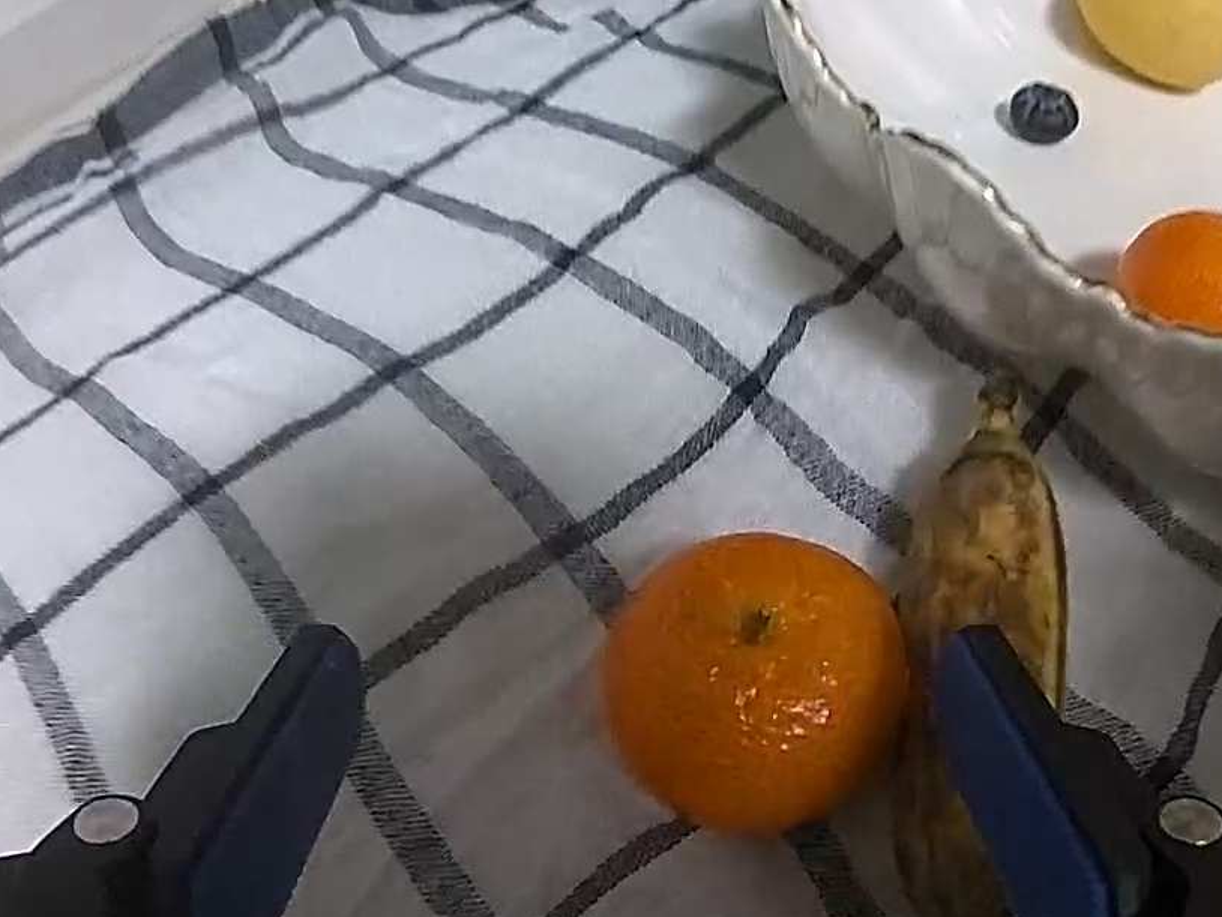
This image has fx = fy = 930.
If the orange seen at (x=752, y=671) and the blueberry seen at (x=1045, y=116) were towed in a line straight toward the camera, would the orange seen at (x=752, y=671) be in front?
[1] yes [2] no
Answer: [1] yes
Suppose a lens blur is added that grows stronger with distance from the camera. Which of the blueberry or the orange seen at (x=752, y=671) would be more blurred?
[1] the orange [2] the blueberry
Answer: [2] the blueberry
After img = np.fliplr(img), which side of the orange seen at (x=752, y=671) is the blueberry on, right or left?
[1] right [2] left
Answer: [2] left
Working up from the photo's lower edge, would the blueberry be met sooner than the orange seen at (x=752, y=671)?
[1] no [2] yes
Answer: [1] no
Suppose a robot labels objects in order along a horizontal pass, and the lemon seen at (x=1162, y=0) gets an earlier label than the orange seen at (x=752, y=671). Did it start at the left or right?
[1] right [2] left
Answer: [1] right
